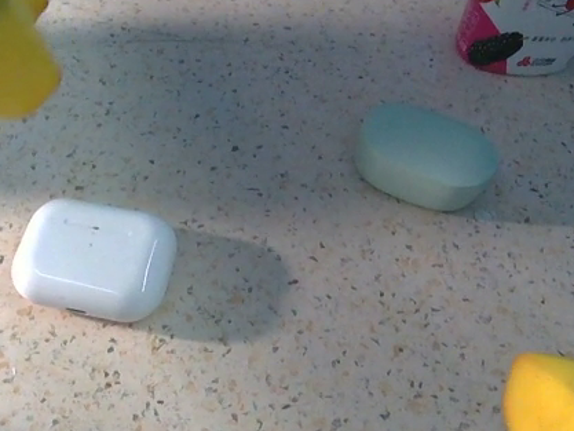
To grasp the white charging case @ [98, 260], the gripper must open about 4.2 centimeters.
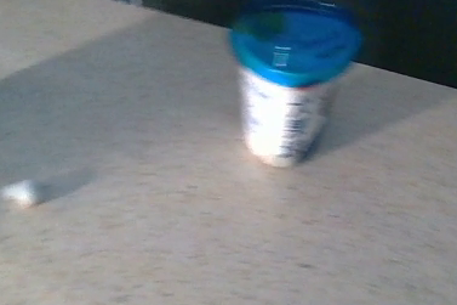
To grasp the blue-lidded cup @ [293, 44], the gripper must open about 7.8 centimeters.
